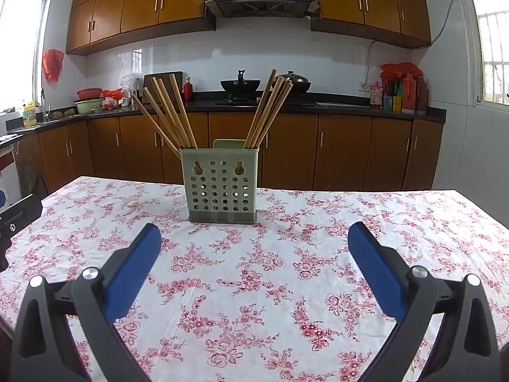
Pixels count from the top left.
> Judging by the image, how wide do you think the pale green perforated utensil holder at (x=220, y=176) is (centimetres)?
12.7
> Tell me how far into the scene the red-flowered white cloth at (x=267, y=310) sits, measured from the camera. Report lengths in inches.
8.8
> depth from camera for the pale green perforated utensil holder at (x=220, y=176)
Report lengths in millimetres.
377
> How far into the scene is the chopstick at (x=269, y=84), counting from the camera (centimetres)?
31.0
